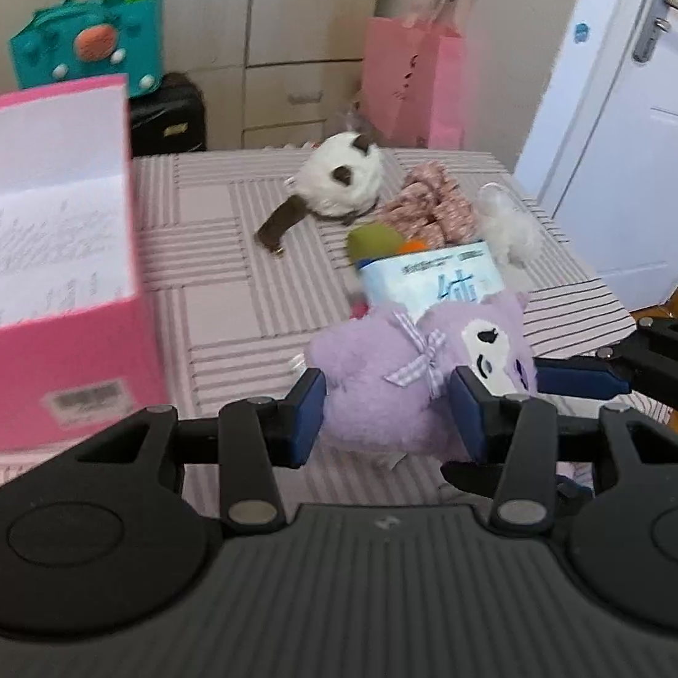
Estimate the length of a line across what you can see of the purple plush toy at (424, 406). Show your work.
Real size ≈ 4.9 cm
Edge pixels: (415, 323), (430, 454)
Size in pixels = sqrt((430 - 415)^2 + (454 - 323)^2) = 132 px
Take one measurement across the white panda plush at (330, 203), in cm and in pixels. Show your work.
Real size ≈ 6.7 cm
Edge pixels: (294, 176), (352, 220)
Size in pixels = sqrt((352 - 294)^2 + (220 - 176)^2) = 73 px
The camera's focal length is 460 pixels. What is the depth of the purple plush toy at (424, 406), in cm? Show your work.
Depth = focal length * real size / size in pixels = 460 * 4.9 / 132 = 17.1 cm
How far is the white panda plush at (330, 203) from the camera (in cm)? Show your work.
Depth = focal length * real size / size in pixels = 460 * 6.7 / 73 = 42.2 cm
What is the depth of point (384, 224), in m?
0.413
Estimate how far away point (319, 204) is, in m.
0.406
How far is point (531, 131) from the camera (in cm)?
74.6
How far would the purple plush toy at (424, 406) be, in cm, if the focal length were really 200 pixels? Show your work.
Depth = focal length * real size / size in pixels = 200 * 4.9 / 132 = 7.4 cm
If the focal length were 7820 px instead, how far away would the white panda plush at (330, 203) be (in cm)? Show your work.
Depth = focal length * real size / size in pixels = 7820 * 6.7 / 73 = 717.7 cm
